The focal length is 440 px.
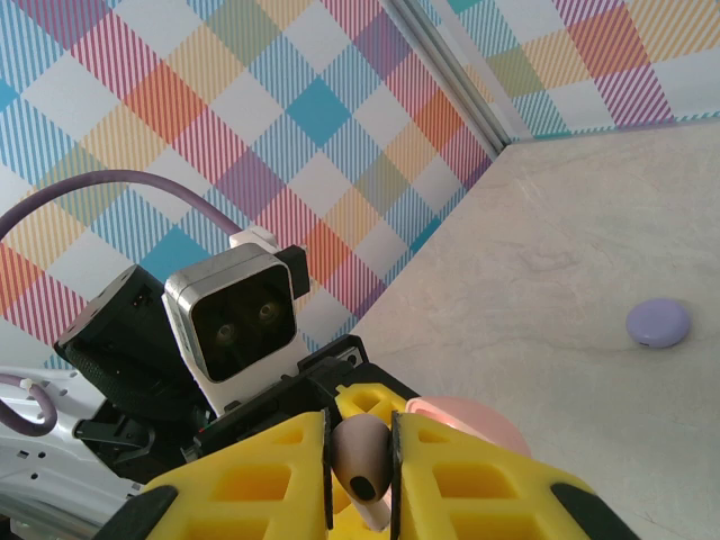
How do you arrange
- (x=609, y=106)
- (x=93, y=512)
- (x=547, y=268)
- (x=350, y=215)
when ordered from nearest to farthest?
(x=93, y=512) → (x=547, y=268) → (x=609, y=106) → (x=350, y=215)

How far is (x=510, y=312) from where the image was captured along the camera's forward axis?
558 mm

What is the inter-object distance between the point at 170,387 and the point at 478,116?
811 millimetres

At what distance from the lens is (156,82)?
2.165 ft

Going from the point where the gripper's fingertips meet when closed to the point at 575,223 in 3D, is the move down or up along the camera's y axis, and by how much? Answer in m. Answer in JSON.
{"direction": "up", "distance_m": 0.099}

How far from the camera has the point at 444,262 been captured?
734 millimetres

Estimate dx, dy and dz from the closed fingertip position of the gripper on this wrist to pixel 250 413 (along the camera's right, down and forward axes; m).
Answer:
(-0.044, 0.023, 0.088)

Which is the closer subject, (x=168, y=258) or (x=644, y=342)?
(x=644, y=342)

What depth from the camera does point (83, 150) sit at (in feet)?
2.095

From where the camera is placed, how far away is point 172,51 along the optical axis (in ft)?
2.168

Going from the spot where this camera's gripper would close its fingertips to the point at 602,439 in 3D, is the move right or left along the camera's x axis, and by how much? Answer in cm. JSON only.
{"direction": "right", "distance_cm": 21.4}

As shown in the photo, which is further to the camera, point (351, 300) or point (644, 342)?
point (351, 300)

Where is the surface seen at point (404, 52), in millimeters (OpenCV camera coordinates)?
(92, -405, 812)

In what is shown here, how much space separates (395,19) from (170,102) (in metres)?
0.423

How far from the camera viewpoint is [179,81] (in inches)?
26.42

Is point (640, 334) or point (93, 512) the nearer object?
point (640, 334)

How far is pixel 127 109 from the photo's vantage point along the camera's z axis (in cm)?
65.1

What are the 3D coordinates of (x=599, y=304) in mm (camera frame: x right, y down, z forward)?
(264, 35, 475)

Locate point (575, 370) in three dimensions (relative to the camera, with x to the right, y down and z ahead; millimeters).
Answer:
(222, 100, 443)

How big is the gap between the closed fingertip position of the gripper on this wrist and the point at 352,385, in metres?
0.092

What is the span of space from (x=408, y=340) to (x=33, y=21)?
68.0cm

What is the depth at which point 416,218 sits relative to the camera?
0.884m

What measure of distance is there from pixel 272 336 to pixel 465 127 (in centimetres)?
82.4

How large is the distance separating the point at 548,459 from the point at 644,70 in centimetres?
52.0

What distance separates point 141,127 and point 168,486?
2.336 ft

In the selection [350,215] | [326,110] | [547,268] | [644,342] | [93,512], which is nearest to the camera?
[644,342]

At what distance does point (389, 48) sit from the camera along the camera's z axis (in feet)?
2.619
